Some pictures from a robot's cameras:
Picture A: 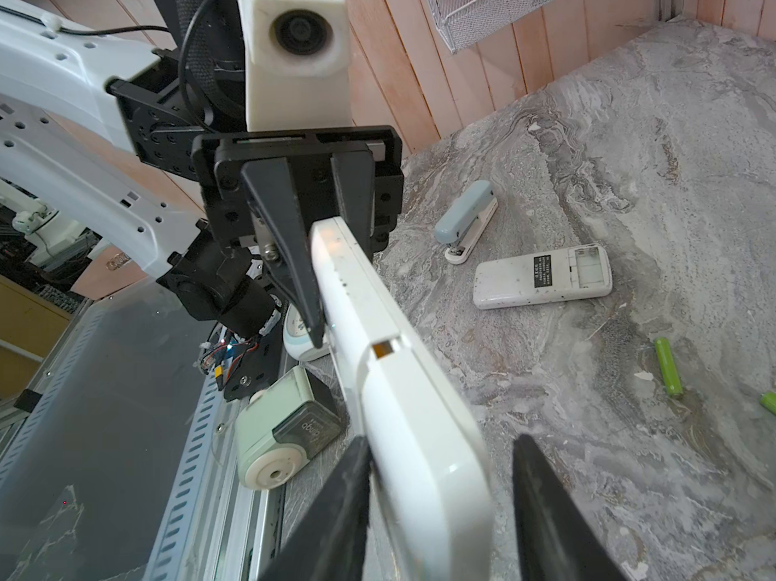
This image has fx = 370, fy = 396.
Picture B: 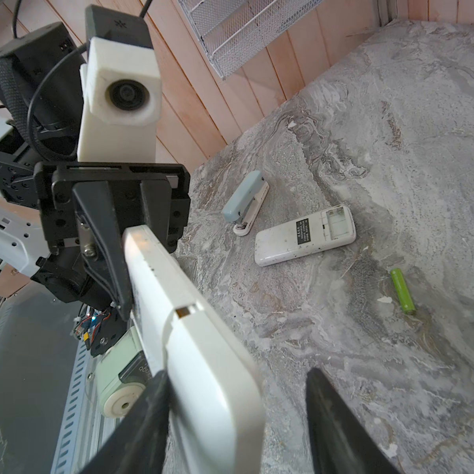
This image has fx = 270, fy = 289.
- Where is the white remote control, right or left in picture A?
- right
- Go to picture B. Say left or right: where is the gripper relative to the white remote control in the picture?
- left
